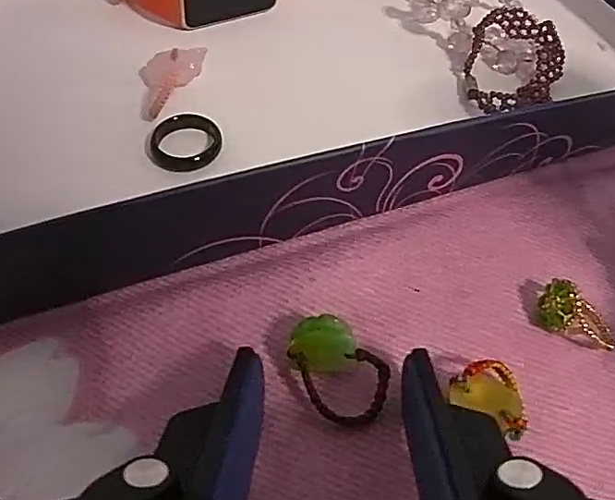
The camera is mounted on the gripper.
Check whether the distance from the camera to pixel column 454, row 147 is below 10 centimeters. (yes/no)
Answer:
No.
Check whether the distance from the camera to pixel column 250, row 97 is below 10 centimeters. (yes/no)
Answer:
No.
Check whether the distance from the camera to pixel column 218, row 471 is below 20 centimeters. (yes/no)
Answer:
Yes.
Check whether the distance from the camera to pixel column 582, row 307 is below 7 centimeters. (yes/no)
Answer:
No.
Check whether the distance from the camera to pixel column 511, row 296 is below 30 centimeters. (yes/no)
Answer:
Yes.
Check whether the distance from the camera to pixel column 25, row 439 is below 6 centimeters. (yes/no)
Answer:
No.
